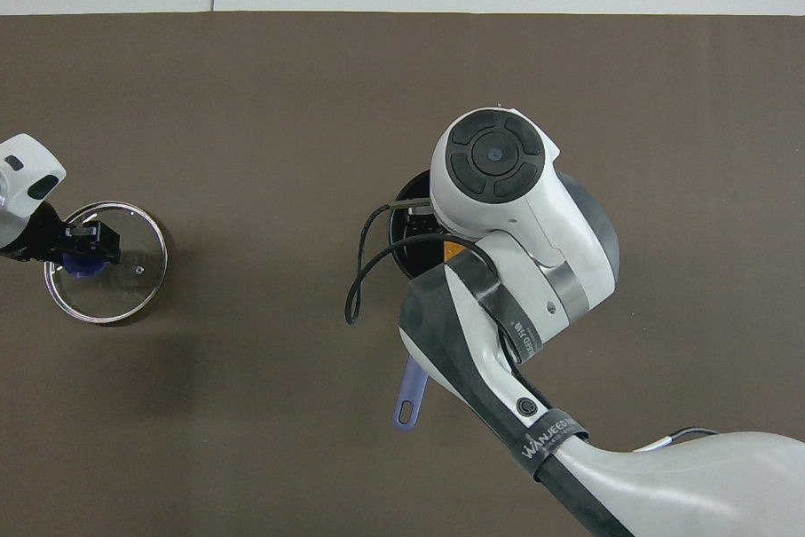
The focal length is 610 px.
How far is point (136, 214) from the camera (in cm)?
85.6
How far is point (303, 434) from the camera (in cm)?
83.7
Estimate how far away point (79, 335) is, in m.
0.844
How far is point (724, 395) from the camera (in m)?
0.839
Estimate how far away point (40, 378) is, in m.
0.840
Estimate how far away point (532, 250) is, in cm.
43.6
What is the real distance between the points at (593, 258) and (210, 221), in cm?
61.5
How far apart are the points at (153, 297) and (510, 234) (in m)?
0.613
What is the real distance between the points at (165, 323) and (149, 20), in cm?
44.8
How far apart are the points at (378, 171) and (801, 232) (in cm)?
60.7
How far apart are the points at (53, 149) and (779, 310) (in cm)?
106.0
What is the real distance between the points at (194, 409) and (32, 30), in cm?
61.9
